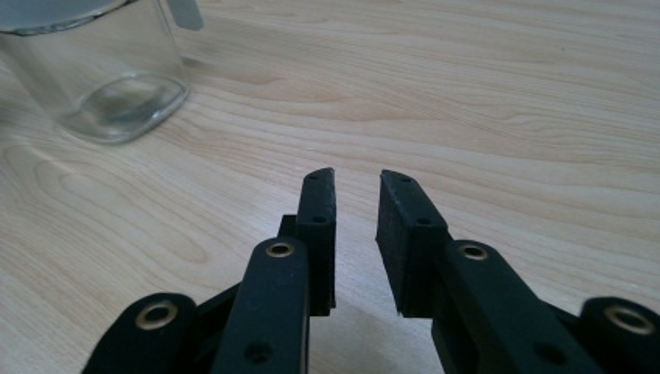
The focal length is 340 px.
Q1. Identify the one closer to the camera: the spot at pixel (x=449, y=184) or the spot at pixel (x=207, y=52).
A1. spot at pixel (x=449, y=184)

Q2. I'd like the distance from the camera to the spot at pixel (x=382, y=105). (Unit: m) Digits only.
A2. 0.21

Q3. Depth comparison between the spot at pixel (x=161, y=285) and the spot at pixel (x=112, y=92): which is farther?
A3. spot at pixel (x=112, y=92)

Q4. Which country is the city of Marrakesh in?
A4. Marrakesh is in Morocco.

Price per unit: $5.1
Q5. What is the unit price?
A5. $5.1

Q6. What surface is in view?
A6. A light wood-grain tabletop

Q7. I want to know how far the jar located at (x=94, y=70) is from the camera. (Unit: m) Digits only.
A7. 0.19

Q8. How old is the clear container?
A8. Can't tell from the photo

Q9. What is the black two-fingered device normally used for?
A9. Gripping and picking things up

